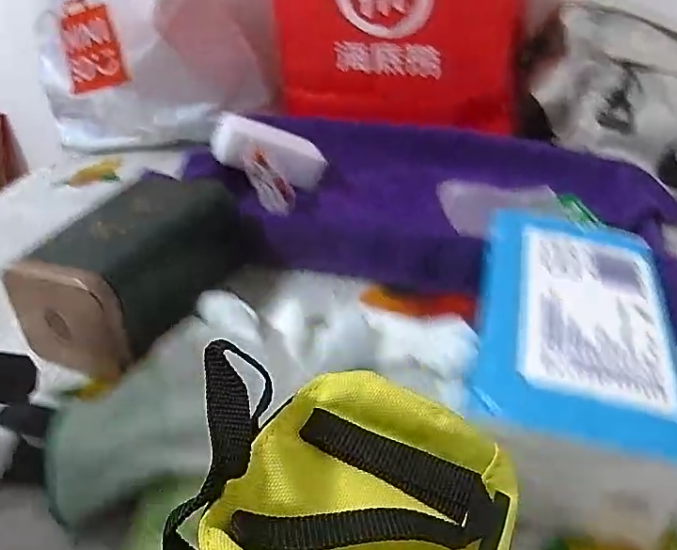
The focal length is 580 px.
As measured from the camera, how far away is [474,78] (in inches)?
19.64

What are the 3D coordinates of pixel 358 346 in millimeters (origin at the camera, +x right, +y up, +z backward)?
(10, -37, -297)

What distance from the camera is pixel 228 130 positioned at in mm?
434

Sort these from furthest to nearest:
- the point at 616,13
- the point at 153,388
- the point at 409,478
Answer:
the point at 616,13 → the point at 153,388 → the point at 409,478

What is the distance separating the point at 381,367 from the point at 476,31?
1.128 ft

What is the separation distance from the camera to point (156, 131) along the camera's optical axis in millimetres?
565

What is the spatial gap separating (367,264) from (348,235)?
20 mm

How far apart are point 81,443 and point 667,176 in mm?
484

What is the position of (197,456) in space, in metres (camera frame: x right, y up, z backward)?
(-0.052, -0.066, -0.200)

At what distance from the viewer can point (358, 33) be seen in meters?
0.515

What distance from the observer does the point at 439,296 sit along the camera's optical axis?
1.107 feet

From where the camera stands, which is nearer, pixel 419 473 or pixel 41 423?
pixel 419 473

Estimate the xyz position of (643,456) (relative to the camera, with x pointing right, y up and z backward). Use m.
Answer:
(0.104, -0.054, -0.168)

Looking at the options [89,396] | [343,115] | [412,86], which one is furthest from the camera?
[343,115]

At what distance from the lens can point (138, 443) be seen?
0.683 feet

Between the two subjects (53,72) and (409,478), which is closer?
(409,478)

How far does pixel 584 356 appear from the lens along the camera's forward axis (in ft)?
0.666

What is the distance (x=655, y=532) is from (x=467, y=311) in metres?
0.165

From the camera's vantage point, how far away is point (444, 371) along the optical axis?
28.1 cm

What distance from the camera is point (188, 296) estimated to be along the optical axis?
31.6 centimetres

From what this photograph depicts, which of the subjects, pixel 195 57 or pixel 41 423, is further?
pixel 195 57

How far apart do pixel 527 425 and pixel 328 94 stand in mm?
452

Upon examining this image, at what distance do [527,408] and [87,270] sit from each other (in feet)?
0.665
